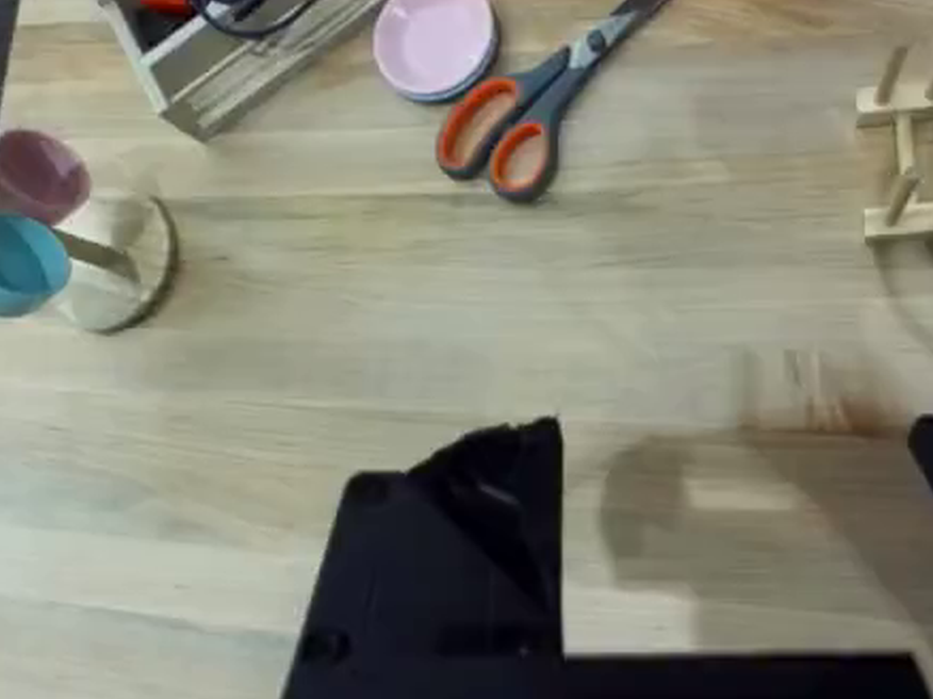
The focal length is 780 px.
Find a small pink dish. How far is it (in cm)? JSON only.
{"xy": [435, 22], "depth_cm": 49.1}
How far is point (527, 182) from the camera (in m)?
0.466
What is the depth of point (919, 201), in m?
0.409
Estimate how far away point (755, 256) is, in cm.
43.3
